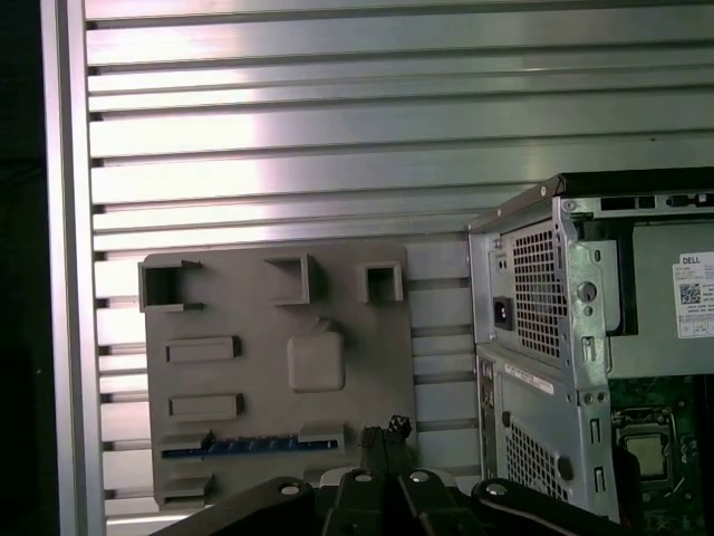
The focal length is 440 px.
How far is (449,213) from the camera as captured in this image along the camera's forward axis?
1.235ft

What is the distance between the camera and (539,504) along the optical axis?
0.340 feet

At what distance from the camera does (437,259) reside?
14.76 inches

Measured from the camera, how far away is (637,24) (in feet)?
1.26

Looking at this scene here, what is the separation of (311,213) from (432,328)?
0.14 m

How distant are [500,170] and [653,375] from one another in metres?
0.21

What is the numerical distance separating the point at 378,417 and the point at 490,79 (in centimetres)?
30.3

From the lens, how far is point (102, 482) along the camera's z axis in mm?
364

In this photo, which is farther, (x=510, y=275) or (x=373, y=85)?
(x=373, y=85)

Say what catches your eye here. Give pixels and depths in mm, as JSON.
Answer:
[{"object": "grey holder plate", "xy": [268, 370], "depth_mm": 362}]

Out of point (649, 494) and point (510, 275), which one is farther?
point (649, 494)

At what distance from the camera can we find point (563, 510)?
100mm

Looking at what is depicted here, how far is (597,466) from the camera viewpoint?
20.1 centimetres

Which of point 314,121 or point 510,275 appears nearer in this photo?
point 510,275

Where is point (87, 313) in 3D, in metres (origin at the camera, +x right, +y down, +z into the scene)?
(-0.227, 0.034, 0.368)

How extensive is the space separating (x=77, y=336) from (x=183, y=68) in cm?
24.5

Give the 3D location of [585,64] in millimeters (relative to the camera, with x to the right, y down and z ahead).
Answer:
(200, -183, 384)

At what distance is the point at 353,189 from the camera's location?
37.5 centimetres
